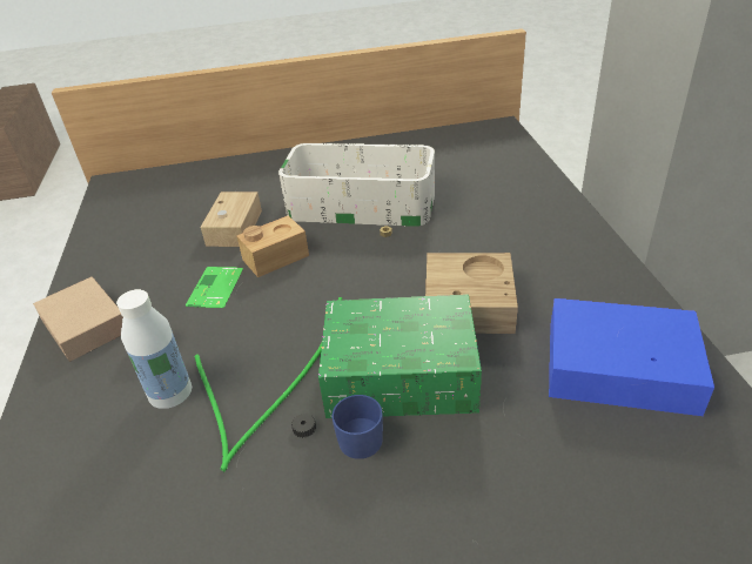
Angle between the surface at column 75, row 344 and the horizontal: 89 deg
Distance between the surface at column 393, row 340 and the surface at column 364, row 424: 9 centimeters
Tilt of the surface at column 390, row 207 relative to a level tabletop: 90 deg
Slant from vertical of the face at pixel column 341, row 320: 90 deg
